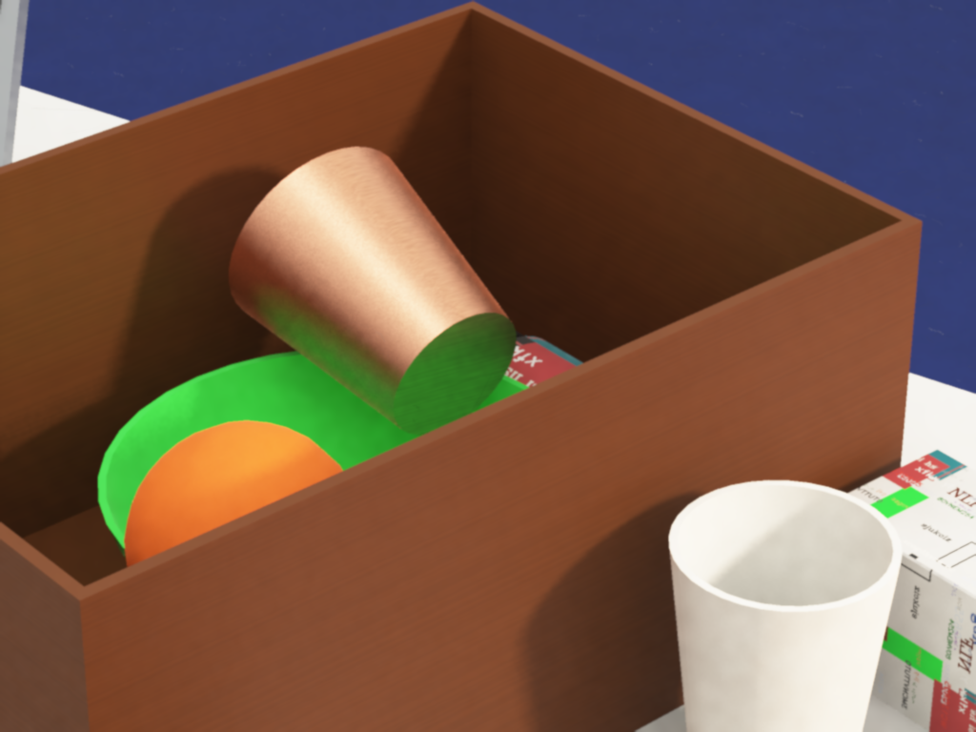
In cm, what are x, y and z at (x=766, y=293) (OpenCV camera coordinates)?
(10.1, -2.6, 112.4)

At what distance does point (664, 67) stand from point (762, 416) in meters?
2.096

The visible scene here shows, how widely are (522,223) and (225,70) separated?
1.892 metres

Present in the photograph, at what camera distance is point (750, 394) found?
1.141 meters

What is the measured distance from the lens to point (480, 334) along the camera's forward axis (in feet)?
3.985

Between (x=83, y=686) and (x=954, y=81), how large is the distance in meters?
2.334

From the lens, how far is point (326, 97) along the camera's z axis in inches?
51.03

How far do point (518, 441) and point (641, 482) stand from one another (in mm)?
72

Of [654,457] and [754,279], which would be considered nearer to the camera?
[654,457]

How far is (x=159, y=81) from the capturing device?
10.453ft

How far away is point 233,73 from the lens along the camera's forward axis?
10.506ft

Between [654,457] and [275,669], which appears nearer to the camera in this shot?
[275,669]

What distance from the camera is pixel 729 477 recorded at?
3.784 feet

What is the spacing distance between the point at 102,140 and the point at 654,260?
23.5 centimetres

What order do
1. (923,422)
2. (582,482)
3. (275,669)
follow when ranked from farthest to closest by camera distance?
(923,422), (582,482), (275,669)

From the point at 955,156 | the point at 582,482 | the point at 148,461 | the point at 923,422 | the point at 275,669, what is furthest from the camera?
the point at 955,156

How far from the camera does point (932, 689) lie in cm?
116.8

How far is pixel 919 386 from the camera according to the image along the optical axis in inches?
54.88

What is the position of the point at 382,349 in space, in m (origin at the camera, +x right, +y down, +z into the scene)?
(-0.041, -0.006, 1.203)

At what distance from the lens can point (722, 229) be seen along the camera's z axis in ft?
4.108

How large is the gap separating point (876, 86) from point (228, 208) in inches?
77.89

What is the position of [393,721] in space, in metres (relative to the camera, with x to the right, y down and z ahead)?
(-0.033, 0.123, 1.080)

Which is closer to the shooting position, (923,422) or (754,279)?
(754,279)
